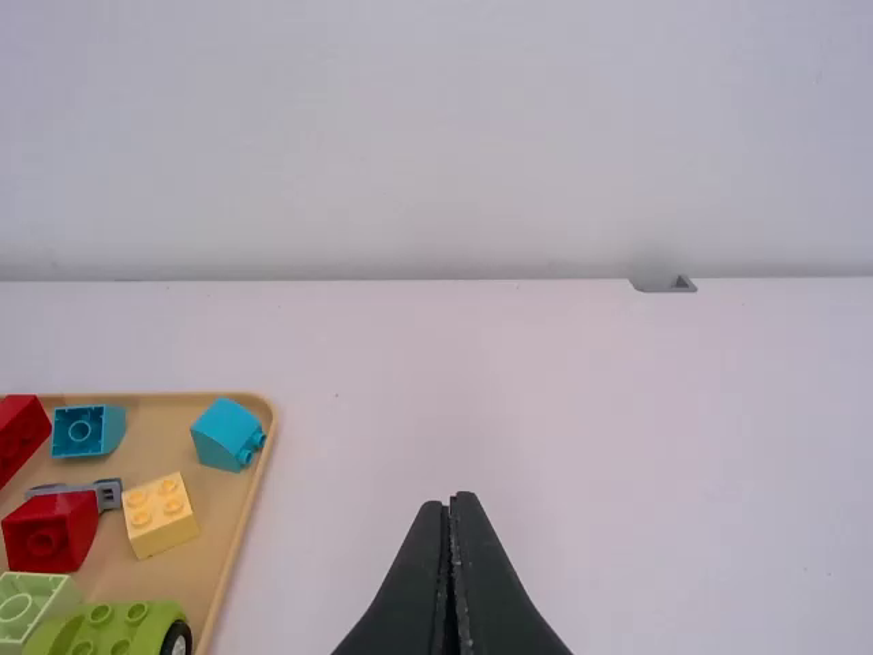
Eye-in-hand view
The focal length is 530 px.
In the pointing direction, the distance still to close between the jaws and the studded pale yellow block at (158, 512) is 14.8 centimeters.
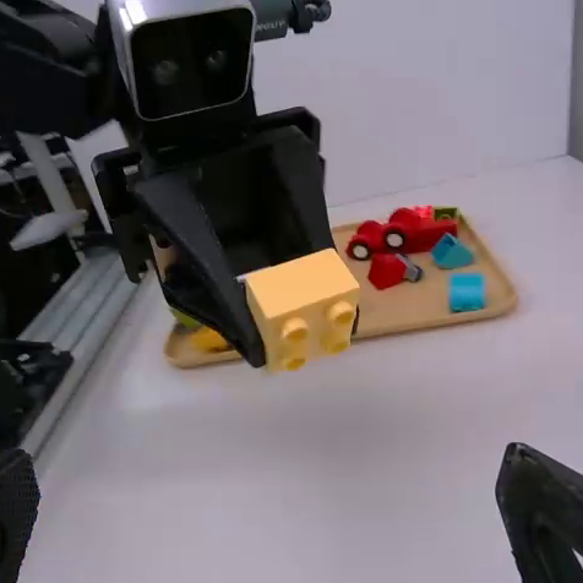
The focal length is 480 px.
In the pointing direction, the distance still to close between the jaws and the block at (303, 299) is 6.5 centimeters.
